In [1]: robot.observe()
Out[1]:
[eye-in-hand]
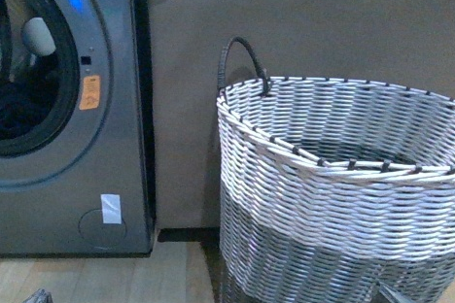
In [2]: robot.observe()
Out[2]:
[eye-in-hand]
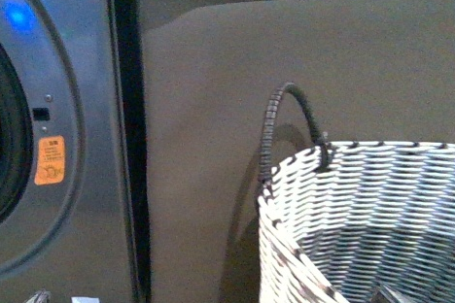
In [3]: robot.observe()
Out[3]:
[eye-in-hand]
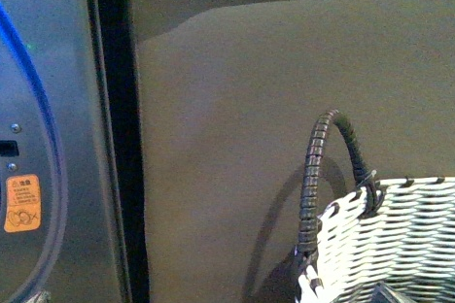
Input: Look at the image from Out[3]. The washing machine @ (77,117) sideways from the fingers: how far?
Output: left 3.4 inches
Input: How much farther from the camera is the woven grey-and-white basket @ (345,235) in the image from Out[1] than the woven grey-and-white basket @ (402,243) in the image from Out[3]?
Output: 2.8 inches
